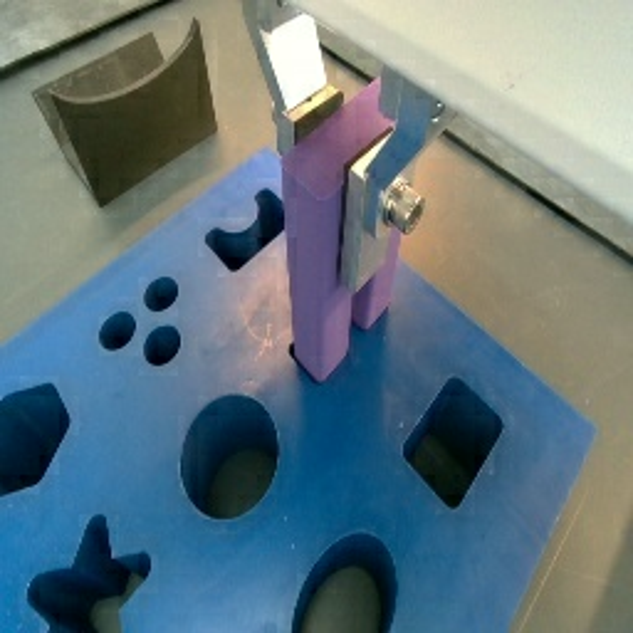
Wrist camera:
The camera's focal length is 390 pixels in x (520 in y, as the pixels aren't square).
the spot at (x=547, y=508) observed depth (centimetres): 15.7
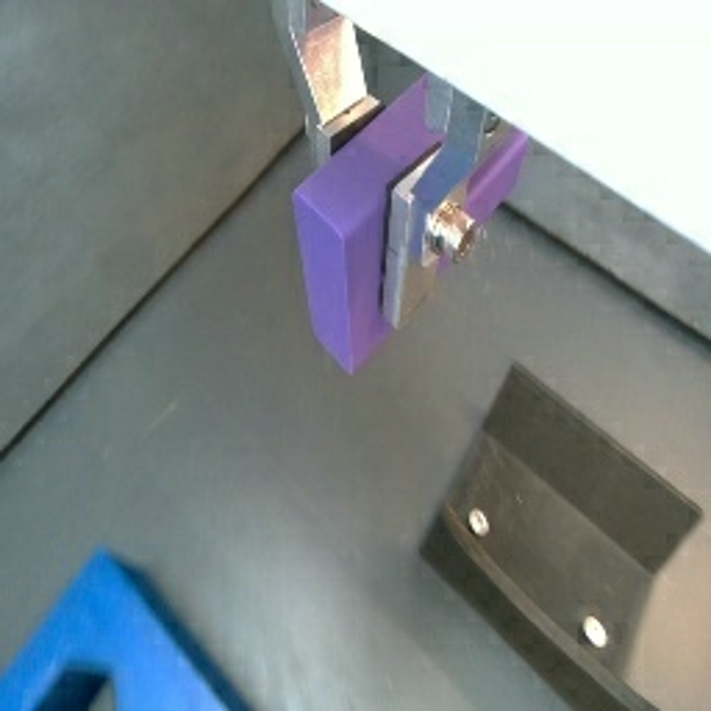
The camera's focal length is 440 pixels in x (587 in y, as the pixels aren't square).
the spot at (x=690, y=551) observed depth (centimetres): 26.9
